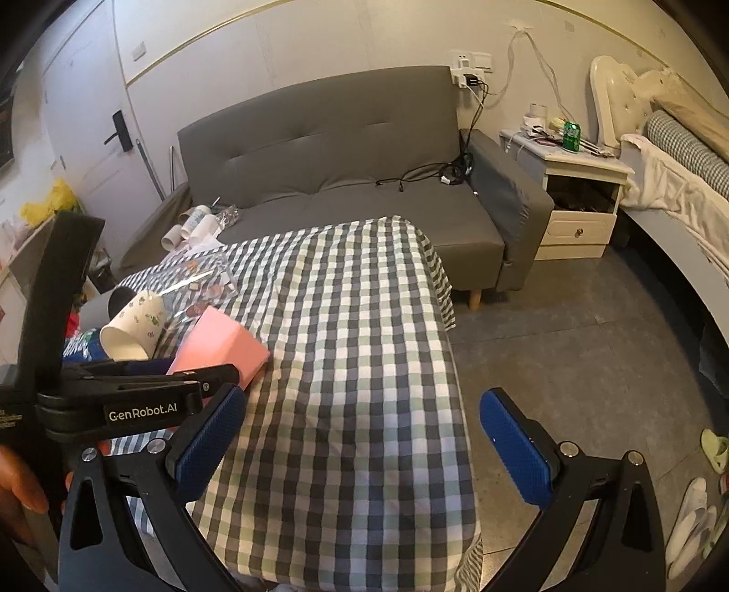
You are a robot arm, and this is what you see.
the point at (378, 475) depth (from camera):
15.6 centimeters.
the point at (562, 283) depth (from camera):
90.5 centimeters.
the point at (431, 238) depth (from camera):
68.7 centimeters.
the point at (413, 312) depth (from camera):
24.7 centimeters.
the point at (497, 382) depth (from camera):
71.0 centimeters.
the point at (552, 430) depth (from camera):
57.4 centimeters.
